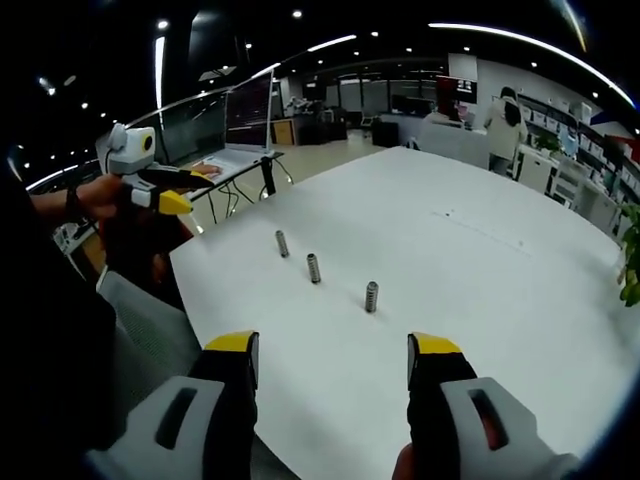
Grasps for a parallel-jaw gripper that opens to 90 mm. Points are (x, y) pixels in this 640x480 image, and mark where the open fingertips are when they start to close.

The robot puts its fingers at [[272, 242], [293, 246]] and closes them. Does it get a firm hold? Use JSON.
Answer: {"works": true}

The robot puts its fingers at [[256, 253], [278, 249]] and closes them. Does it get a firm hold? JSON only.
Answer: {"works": false, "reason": "finger_hits_object"}

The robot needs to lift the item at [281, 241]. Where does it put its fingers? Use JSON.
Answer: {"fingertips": [[270, 243], [294, 247]]}

